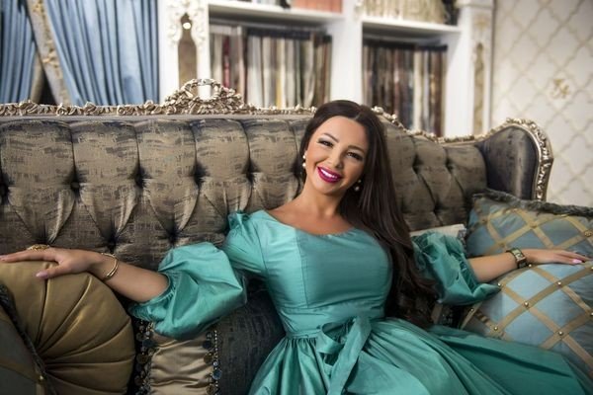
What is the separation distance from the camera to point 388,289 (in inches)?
57.6

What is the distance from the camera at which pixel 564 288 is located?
137 cm

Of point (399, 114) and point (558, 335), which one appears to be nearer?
point (558, 335)

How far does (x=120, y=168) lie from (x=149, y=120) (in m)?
0.17

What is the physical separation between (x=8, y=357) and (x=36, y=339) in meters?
0.15

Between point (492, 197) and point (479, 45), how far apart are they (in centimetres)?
153

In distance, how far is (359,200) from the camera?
157 centimetres

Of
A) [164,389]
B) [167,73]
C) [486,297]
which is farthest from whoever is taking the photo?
[167,73]

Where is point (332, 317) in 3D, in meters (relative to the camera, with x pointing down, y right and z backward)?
(0.29, 0.09, -1.34)

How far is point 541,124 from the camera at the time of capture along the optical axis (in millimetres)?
2920

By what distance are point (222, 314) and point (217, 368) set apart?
0.12 metres

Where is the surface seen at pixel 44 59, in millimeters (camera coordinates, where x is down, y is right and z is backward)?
(-540, -985, -2131)

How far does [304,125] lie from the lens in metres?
1.64

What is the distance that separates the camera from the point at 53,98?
219 centimetres

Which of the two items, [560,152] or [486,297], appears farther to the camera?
[560,152]

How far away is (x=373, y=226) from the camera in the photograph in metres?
1.54

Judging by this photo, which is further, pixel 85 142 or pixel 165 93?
pixel 165 93

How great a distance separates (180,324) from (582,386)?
0.92 m

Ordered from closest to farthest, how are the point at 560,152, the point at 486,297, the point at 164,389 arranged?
1. the point at 164,389
2. the point at 486,297
3. the point at 560,152

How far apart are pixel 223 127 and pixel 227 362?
63 centimetres

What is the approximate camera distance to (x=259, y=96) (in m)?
2.55

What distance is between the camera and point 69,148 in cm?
130

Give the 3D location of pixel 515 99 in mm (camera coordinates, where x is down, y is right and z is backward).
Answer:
(-550, 1225, -3047)
